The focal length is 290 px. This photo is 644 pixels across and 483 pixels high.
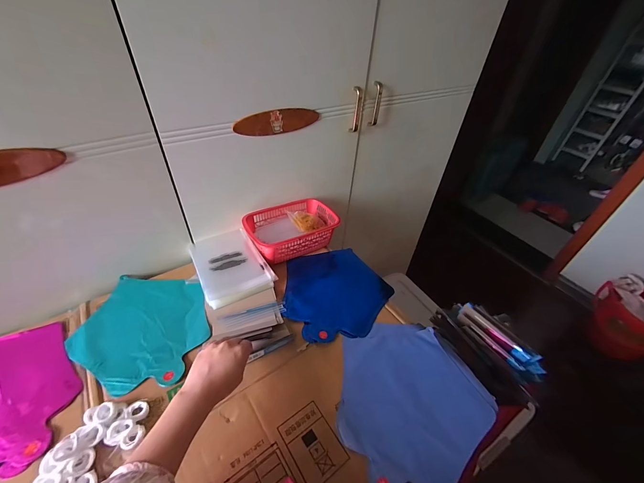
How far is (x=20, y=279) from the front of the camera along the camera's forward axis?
0.586m

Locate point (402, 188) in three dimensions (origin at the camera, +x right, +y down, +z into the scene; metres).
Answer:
(0.465, -0.306, 1.637)

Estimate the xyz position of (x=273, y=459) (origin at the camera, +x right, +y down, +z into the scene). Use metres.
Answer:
(-0.067, 0.303, 0.395)

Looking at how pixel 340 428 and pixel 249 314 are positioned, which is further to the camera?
pixel 249 314

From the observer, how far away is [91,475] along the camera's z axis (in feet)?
1.208

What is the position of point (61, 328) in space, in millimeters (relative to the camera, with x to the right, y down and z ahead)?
(-479, 160, 524)

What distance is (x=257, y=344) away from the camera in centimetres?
49.7

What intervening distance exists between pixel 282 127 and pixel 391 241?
1.262 m

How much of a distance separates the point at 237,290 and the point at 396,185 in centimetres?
130.0

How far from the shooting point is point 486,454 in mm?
790

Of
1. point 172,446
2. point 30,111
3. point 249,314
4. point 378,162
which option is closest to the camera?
point 172,446

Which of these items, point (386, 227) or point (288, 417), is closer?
point (288, 417)

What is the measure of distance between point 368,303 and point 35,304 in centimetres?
70.0

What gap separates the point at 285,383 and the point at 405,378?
8.02 inches

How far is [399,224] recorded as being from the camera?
1714 mm

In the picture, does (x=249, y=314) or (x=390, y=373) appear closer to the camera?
(x=390, y=373)

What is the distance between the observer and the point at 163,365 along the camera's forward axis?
478 mm

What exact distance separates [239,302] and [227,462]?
0.847ft

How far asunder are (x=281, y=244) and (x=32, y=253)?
523 millimetres

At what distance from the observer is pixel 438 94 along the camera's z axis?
113.2 cm

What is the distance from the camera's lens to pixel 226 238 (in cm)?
68.8

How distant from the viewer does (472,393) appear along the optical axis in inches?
18.77

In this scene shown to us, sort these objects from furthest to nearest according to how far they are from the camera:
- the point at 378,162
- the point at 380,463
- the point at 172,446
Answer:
the point at 378,162
the point at 380,463
the point at 172,446
